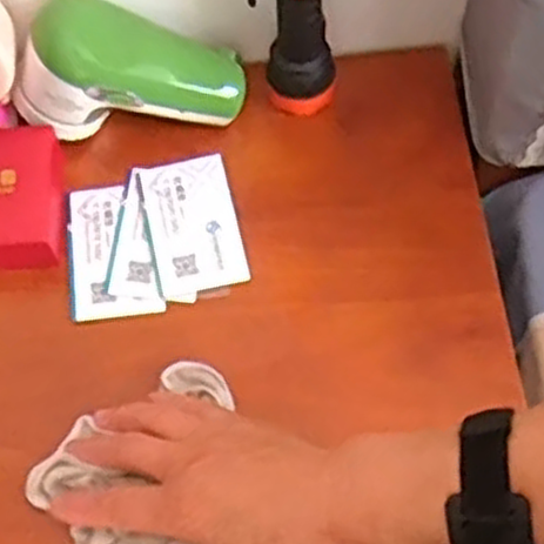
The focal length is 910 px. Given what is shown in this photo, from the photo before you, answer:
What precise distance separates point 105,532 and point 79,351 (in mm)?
112

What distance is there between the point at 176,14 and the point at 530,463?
0.355 meters

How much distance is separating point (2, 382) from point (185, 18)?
9.64 inches

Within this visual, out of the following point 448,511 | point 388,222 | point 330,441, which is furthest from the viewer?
point 388,222

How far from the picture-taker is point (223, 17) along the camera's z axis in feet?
1.873

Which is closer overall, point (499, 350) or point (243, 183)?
point (499, 350)

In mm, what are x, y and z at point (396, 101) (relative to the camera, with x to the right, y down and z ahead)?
(80, -108, 589)

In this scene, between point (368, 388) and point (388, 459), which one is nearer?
point (388, 459)

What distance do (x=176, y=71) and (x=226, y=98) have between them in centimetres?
3.3

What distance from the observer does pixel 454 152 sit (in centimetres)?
57.4

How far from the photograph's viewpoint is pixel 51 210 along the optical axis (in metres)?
0.551

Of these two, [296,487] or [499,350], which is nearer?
[296,487]

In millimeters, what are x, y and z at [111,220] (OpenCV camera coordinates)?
(-97, -31, 558)

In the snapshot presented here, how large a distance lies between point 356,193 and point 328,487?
219mm

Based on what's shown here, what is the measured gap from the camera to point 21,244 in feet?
1.734

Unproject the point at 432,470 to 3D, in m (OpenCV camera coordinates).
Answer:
(0.069, 0.085, 0.382)

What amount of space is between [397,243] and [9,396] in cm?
23.9

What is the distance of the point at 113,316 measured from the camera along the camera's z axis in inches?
20.85

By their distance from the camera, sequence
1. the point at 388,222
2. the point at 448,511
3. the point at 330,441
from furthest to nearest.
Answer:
the point at 388,222 > the point at 330,441 > the point at 448,511

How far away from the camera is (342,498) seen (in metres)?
0.393

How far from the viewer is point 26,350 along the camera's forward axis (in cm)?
52.7

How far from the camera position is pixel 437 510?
0.376 meters

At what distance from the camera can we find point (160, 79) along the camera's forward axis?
0.541 meters
